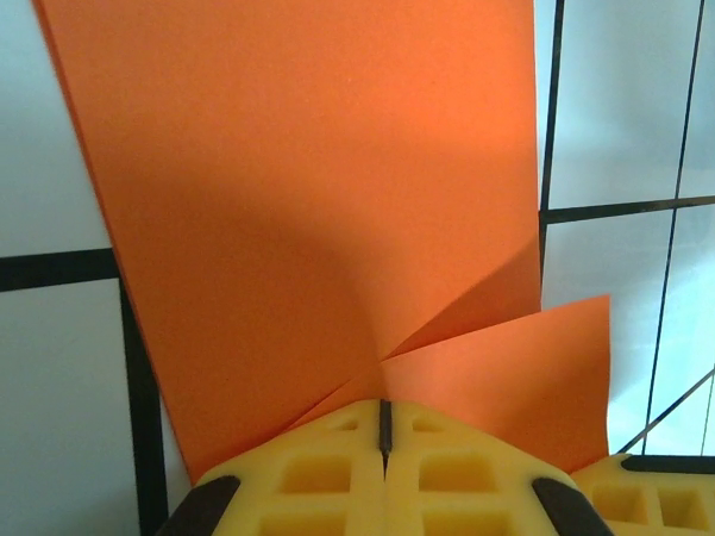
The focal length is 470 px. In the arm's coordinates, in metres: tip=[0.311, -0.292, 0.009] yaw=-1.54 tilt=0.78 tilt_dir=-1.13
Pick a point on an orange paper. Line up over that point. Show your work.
Orange paper: at (307, 134)
Going straight down, the gripper lands at: (376, 419)
Gap right in the image ≈ -0.015 m
Gap up in the image ≈ 0.055 m
Image right, in the arm's axes = (cos(yaw), sin(yaw)) = (cos(-1.54), sin(-1.54)) = (0.031, -1.000)
Image up, in the arm's axes = (-sin(yaw), cos(yaw)) = (1.000, 0.031)
Move = gap right * image right + gap up * image up = -0.015 * (0.031, -1.000) + 0.055 * (1.000, 0.031) = (0.055, 0.017) m
New position = tip + move = (0.311, -0.292) + (0.055, 0.017) = (0.366, -0.275) m
Distance to move = sqrt(0.055^2 + 0.017^2) = 0.058 m
Lined up already (within 0.02 m)? 0.058 >= 0.02, so no
